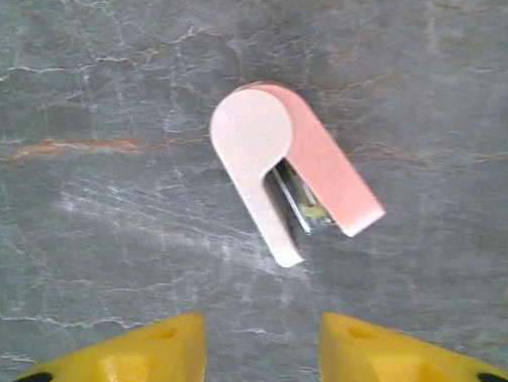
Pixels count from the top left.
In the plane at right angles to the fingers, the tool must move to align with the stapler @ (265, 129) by 0.001 m to the right and 0.034 m up.
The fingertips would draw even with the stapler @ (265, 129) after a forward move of 0.049 m.
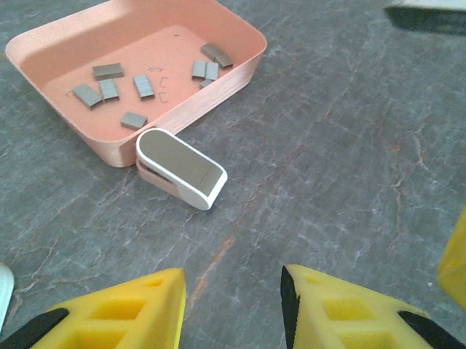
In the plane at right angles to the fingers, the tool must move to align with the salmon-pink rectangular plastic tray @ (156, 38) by 0.083 m to the left and 0.071 m up.
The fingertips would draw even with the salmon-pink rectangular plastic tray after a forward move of 0.264 m.
